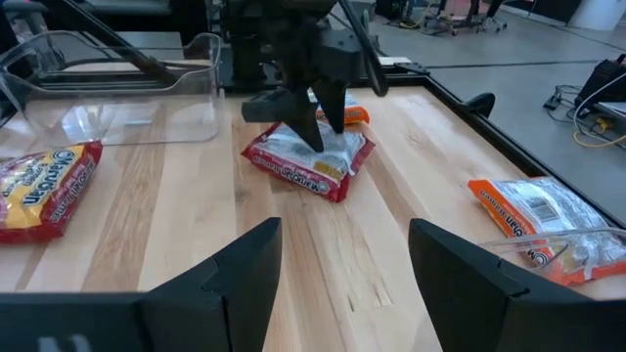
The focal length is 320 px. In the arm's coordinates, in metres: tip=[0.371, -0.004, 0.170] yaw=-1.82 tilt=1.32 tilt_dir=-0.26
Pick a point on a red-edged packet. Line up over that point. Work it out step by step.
Red-edged packet: at (323, 170)
Where the gripper would land: below the image
Offset right in the image ≈ 0.000 m
Offset up in the image ≈ 0.229 m
Image right, in the arm's axes = (cos(yaw), sin(yaw)) = (cos(-1.82), sin(-1.82)) = (-0.247, -0.969)
Image up, in the arm's axes = (-sin(yaw), cos(yaw)) = (0.969, -0.247)
Move = offset right · image right + offset up · image up = 0.000 · (-0.247, -0.969) + 0.229 · (0.969, -0.247) = (0.222, -0.057) m
Target = tip + move = (0.371, -0.004) + (0.222, -0.057) = (0.593, -0.061) m
Length of the move = √(0.222² + (-0.057)²) = 0.229 m
Already lined up (within 0.02 m)? 0.229 ≥ 0.02, so no
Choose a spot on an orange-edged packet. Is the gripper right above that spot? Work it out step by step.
Orange-edged packet: at (533, 206)
Where the gripper would land: below the image
Offset right in the image ≈ 0.231 m
Offset up in the image ≈ 0.186 m
Image right, in the arm's axes = (cos(yaw), sin(yaw)) = (cos(-1.82), sin(-1.82)) = (-0.247, -0.969)
Image up, in the arm's axes = (-sin(yaw), cos(yaw)) = (0.969, -0.247)
Move = offset right · image right + offset up · image up = 0.231 · (-0.247, -0.969) + 0.186 · (0.969, -0.247) = (0.123, -0.270) m
Target = tip + move = (0.371, -0.004) + (0.123, -0.270) = (0.494, -0.274) m
Length of the move = √(0.123² + (-0.270)²) = 0.297 m
Lined up (within 0.02 m)? 0.297 ≥ 0.02, so no
